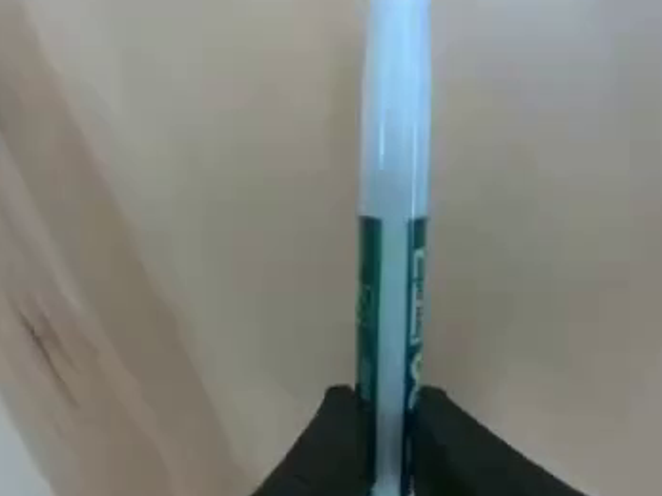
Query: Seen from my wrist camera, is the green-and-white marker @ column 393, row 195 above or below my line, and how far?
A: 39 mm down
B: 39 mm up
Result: B
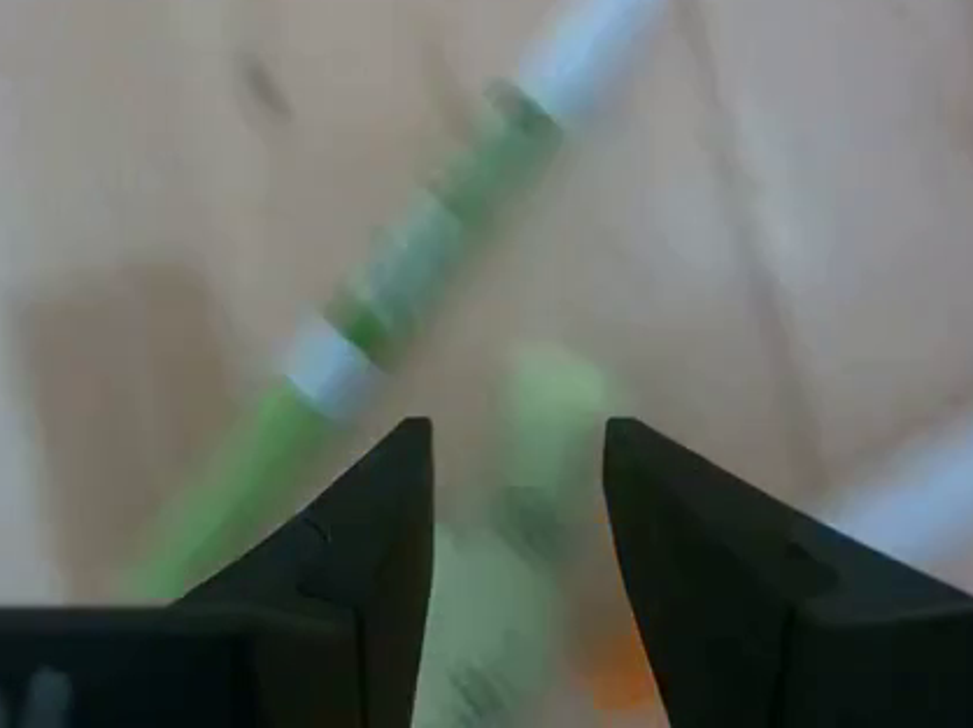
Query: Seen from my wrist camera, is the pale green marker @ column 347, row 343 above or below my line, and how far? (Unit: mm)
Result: 5 mm up
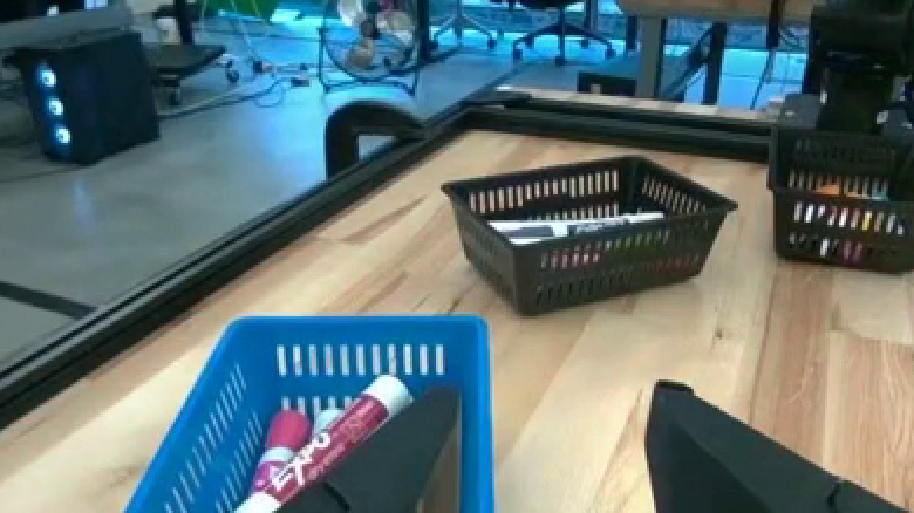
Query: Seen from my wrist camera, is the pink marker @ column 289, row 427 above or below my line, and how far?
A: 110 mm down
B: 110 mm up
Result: A
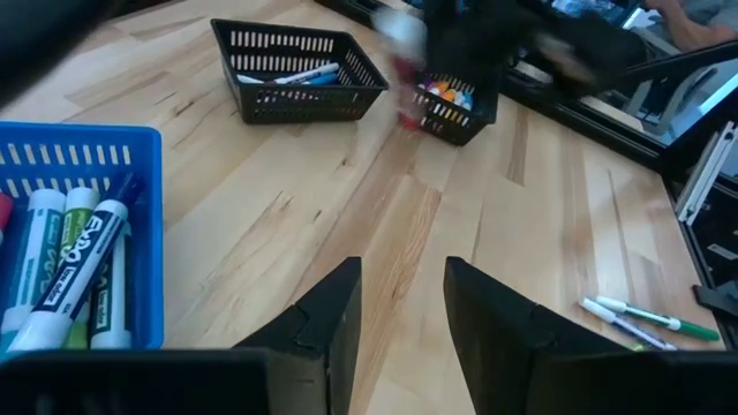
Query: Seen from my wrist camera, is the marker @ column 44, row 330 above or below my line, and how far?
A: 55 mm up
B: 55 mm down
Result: B
